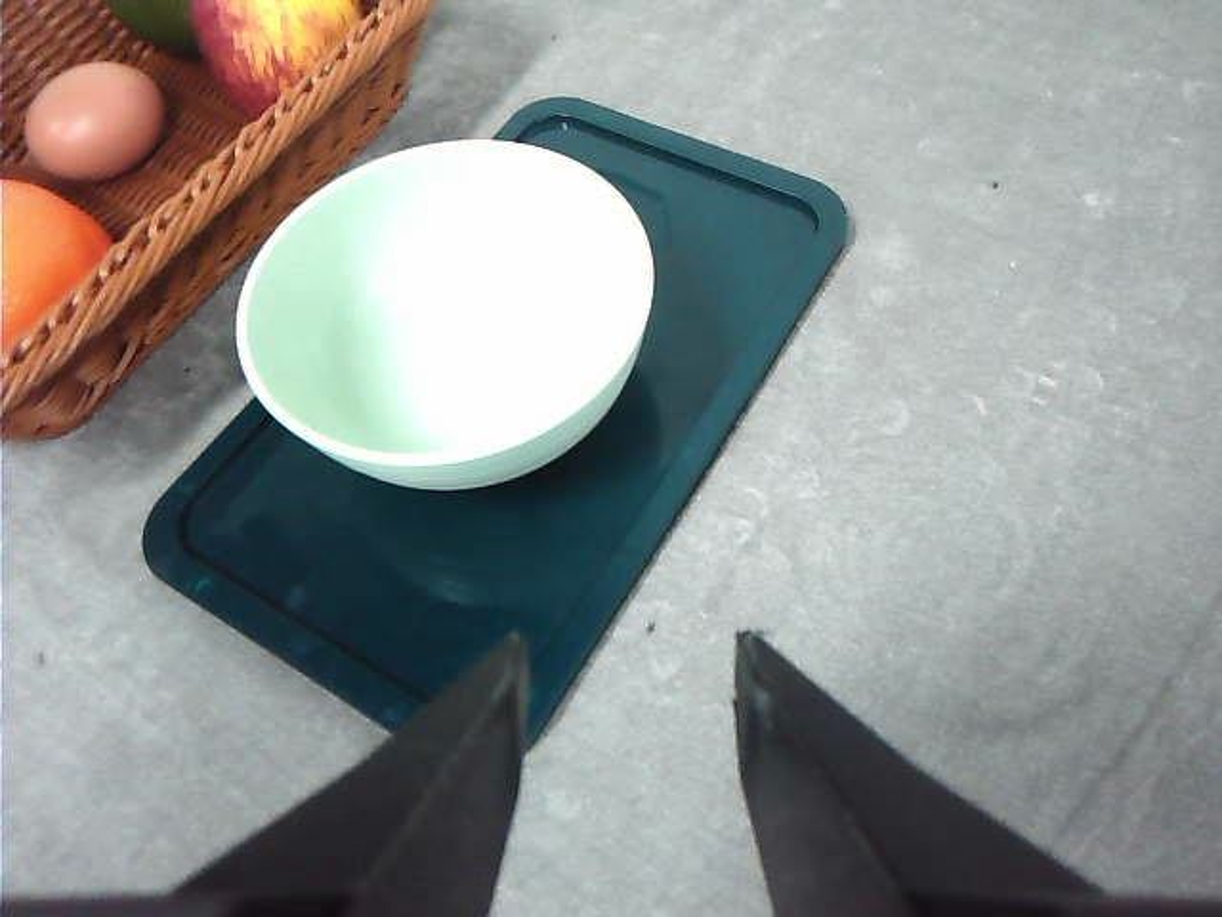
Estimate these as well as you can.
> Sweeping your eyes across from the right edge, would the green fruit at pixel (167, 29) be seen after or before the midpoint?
After
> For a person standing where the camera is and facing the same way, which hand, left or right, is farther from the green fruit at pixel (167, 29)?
Right
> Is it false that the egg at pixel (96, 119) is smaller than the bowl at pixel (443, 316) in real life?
No
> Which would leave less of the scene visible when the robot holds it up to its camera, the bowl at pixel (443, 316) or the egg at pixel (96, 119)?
The bowl
